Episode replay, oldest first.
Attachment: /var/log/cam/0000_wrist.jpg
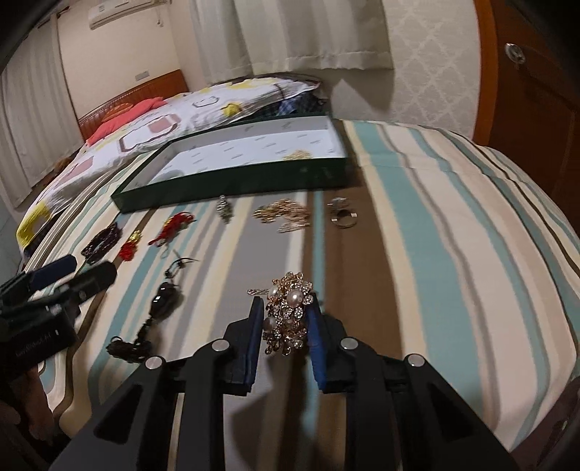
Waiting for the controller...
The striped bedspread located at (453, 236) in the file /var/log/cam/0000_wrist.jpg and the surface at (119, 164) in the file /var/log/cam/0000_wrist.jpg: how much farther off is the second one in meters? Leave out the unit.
0.398
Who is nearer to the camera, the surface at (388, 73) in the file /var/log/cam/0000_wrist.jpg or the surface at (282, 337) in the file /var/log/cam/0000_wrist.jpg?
surface at (282, 337) in the file /var/log/cam/0000_wrist.jpg
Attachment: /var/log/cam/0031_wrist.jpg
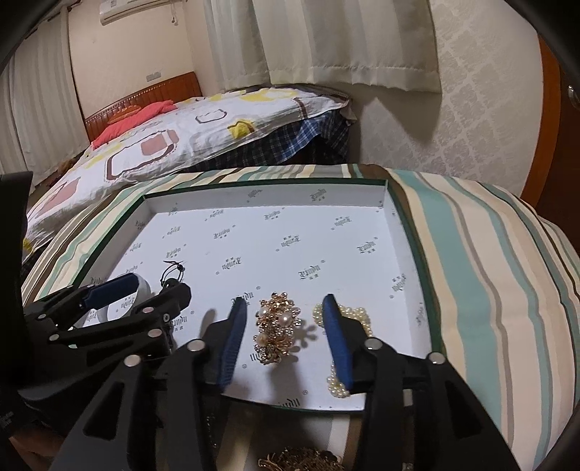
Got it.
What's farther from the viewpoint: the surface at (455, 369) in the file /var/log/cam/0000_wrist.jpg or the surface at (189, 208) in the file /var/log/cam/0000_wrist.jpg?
surface at (189, 208) in the file /var/log/cam/0000_wrist.jpg
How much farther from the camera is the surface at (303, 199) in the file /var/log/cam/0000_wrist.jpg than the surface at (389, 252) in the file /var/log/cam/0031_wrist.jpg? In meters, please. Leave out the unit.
0.034
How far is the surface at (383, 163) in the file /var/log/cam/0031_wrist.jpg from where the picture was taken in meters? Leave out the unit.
0.788
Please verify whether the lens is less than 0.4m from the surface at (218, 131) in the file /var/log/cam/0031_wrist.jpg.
No
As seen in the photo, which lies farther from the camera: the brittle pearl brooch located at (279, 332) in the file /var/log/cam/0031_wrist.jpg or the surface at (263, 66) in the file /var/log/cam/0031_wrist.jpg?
surface at (263, 66) in the file /var/log/cam/0031_wrist.jpg
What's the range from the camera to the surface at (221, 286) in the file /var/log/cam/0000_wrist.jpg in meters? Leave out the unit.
0.162
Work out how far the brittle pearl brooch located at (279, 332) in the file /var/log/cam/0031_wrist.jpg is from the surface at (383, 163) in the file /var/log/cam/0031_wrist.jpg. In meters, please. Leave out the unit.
0.867
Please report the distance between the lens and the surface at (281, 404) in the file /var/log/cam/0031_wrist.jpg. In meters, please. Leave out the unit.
0.113
